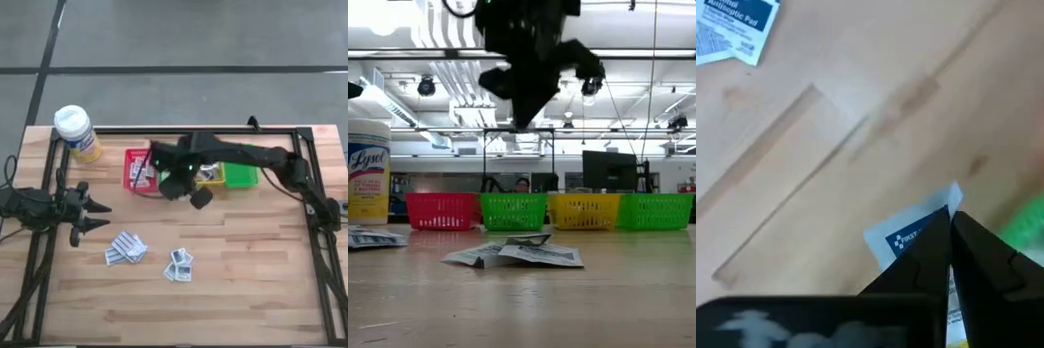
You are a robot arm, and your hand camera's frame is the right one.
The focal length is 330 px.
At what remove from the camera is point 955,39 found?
22.3 cm

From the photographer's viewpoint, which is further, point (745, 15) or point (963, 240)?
point (745, 15)

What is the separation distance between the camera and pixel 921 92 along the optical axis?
23.1cm

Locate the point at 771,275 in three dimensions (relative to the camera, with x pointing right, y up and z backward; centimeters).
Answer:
(-7.2, -7.6, -25.8)

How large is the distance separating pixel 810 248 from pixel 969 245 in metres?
0.189

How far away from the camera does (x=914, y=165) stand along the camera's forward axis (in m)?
0.238

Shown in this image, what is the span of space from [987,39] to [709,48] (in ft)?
0.628

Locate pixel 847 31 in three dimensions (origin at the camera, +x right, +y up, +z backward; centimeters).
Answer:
(-1.5, 9.9, -22.9)

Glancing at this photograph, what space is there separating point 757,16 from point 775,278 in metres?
0.185

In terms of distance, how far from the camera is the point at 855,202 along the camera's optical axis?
245 millimetres

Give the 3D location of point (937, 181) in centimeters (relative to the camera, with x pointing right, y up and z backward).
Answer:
(5.1, -0.6, -23.8)

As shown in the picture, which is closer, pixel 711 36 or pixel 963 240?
pixel 963 240

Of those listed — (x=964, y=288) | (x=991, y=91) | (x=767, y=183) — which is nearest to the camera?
(x=964, y=288)

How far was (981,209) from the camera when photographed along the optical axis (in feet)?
0.782

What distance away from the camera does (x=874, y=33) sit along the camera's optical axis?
0.748 ft

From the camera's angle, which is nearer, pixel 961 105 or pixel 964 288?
pixel 964 288

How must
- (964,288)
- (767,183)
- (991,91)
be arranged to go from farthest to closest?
1. (767,183)
2. (991,91)
3. (964,288)

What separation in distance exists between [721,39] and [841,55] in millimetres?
79

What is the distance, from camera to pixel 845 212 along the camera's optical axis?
247 mm

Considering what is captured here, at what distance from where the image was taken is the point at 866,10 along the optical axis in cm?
22.6

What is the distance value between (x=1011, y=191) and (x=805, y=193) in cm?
15.4

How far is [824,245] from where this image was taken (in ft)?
0.825

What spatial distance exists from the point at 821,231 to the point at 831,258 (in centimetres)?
2.2
